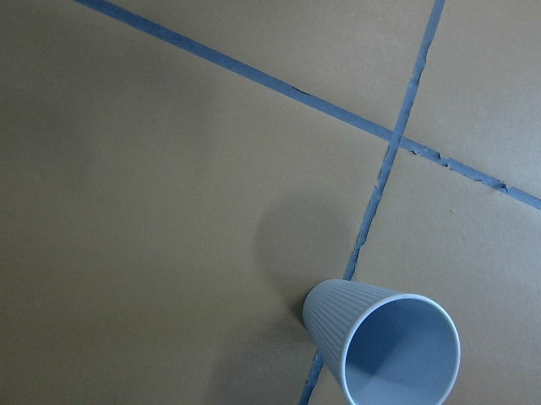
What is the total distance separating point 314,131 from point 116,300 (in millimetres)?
208

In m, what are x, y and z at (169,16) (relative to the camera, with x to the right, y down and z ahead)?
(-0.078, -0.144, 0.300)

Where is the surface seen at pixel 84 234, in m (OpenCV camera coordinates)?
(-0.138, 0.022, 0.292)

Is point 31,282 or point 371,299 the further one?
point 31,282

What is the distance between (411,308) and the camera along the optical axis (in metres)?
0.272

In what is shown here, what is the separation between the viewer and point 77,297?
292 millimetres

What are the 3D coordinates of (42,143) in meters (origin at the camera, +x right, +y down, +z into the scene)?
(-0.164, -0.044, 0.282)

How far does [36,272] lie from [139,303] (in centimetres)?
7.6

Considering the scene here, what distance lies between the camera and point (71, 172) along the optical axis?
11.34 inches

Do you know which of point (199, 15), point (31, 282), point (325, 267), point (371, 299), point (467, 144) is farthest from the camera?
point (467, 144)

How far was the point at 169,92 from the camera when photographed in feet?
0.993

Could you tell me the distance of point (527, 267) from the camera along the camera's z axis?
39.5 cm

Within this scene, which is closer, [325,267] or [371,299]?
[371,299]

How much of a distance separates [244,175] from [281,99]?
7.1cm

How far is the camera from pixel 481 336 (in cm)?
38.4

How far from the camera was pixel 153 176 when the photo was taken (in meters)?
0.302

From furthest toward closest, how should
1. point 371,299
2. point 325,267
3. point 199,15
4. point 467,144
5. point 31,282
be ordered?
point 467,144
point 325,267
point 199,15
point 31,282
point 371,299

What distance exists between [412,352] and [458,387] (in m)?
0.143

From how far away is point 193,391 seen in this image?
0.316m

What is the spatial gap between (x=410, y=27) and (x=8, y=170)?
346mm

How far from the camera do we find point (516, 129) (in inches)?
15.13

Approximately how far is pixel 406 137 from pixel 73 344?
322 millimetres

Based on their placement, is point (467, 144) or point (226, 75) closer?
point (226, 75)
